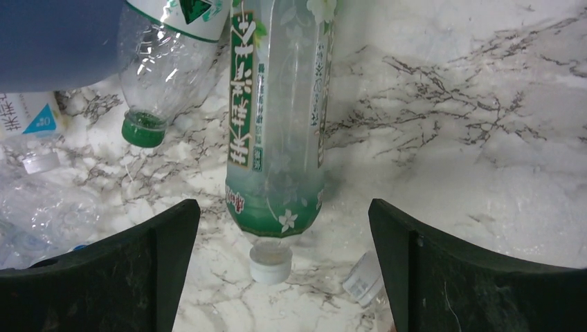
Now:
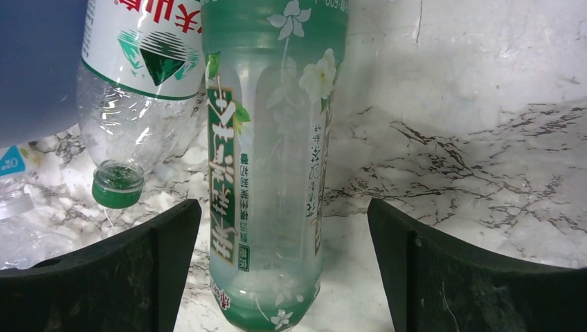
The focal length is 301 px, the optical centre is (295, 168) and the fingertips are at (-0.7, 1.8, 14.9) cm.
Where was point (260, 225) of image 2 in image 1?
[272, 129]
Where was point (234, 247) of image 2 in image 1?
[249, 152]
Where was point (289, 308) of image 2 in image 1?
[295, 210]
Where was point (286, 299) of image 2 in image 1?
[293, 201]
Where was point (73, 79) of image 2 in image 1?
[114, 25]
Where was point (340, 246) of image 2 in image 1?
[339, 175]
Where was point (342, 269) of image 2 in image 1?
[342, 197]
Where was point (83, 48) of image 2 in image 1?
out of view
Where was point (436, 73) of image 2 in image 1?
[420, 11]
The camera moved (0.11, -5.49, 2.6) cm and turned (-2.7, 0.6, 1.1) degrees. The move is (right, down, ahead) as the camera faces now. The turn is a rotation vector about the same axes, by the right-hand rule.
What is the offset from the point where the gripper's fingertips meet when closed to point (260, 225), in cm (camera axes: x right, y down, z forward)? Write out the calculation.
Same point in image 1: (272, 129)
Lens distortion: small
With the camera's turn undone = (272, 129) rotated by (2.7, -0.6, -1.1) degrees = (268, 115)
Parallax in y = 115 - 225 = -110 px
Pixels from centre = 115 - 168 = -53 px
Depth = (focal length × move down - pixels from centre × move ahead) / parallax = (301 × (-5.49) - (-53) × 2.6) / (-110) = (-1652.49 - (-137.8)) / (-110) = -1514.69 / (-110) = 13.8 cm
Right of the camera = (x - centre x) × depth / focal length = (260 - 295) × 13.8 / 301 = -1.6 cm
Down from the camera = (y - centre y) × depth / focal length = (225 - 168) × 13.8 / 301 = 2.6 cm
Offset = (right, down, depth) - fingertips = (-1.6, 2.6, 13.8) - (-0.7, 1.8, 14.9) = (-0.9, 0.8, -1.1) cm
Between the fingers? yes
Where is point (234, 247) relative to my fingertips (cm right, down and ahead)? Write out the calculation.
Same point in image 1: (249, 152)
Lens distortion: small
With the camera's turn undone = (249, 152) rotated by (2.7, -0.6, -1.1) degrees = (245, 139)
Parallax in y = 139 - 247 = -108 px
Pixels from centre = 139 - 168 = -29 px
Depth = (focal length × move down - pixels from centre × move ahead) / parallax = (301 × (-5.49) - (-29) × 2.6) / (-108) = (-1652.49 - (-75.4)) / (-108) = -1577.09 / (-108) = 14.6 cm
Right of the camera = (x - centre x) × depth / focal length = (234 - 295) × 14.6 / 301 = -3.0 cm
Down from the camera = (y - centre y) × depth / focal length = (247 - 168) × 14.6 / 301 = 3.8 cm
Offset = (right, down, depth) - fingertips = (-3.0, 3.8, 14.6) - (-0.7, 1.8, 14.9) = (-2.3, 2.0, -0.3) cm
Between the fingers? maybe
